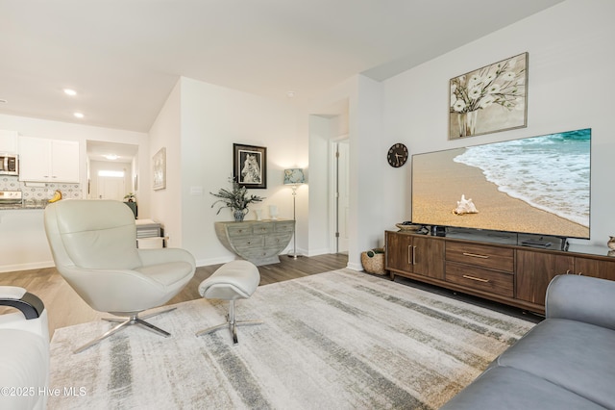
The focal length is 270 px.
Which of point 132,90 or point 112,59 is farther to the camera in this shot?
point 132,90

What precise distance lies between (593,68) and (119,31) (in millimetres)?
4455

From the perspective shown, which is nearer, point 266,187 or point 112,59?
point 112,59

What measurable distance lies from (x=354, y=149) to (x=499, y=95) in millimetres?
1743

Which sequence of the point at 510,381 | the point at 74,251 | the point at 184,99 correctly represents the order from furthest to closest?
the point at 184,99, the point at 74,251, the point at 510,381

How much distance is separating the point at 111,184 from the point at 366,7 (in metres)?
10.4

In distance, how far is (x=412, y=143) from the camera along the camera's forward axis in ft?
12.1

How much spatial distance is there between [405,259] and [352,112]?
2190mm

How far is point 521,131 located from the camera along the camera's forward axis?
271 cm

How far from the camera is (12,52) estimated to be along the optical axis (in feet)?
10.2

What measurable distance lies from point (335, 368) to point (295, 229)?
135 inches

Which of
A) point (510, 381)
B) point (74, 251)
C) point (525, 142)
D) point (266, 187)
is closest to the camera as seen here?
point (510, 381)

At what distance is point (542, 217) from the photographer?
2.38 metres

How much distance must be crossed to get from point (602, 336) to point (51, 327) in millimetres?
3412

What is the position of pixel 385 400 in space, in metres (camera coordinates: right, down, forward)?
(0.39, 0.98, 1.35)

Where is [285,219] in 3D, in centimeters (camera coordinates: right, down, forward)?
(-38, 26, 468)

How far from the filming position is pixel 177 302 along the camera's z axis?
267 centimetres

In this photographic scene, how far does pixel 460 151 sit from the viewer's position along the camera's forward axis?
9.64 ft

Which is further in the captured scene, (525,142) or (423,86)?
(423,86)

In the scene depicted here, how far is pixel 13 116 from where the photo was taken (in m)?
5.07

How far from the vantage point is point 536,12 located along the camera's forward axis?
2584 millimetres

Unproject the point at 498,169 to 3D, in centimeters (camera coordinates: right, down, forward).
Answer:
(188, -35, 265)

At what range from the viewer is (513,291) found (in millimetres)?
2355
